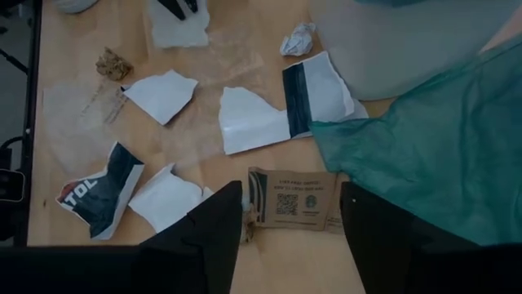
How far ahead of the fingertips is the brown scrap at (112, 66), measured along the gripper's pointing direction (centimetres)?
Approximately 31.1 cm.
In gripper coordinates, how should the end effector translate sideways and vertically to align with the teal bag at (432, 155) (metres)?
Right by 0.145 m, down by 0.039 m.
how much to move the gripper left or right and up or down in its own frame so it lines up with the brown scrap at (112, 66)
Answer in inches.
Left by 9.4 in, up by 1.2 in.
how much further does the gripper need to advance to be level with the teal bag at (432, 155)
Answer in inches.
Approximately 5.3 in.
